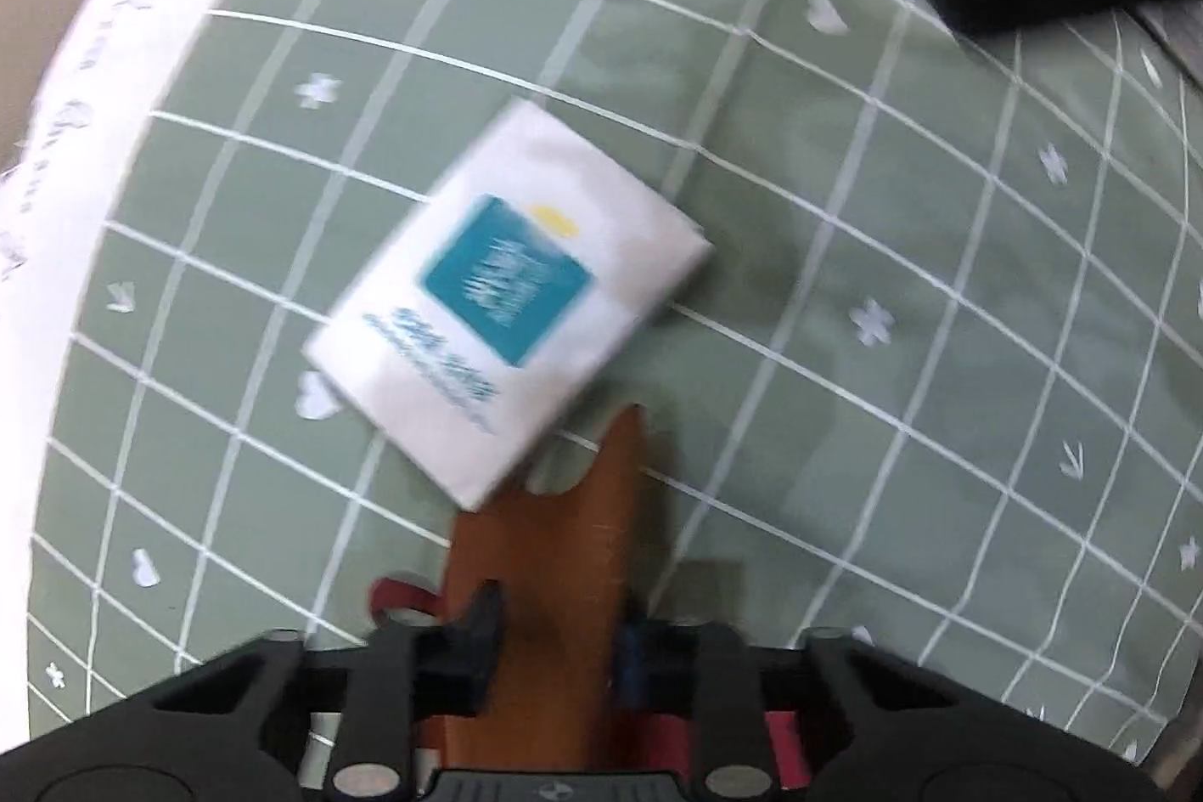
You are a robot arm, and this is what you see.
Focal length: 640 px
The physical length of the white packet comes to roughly 9.7 centimeters.
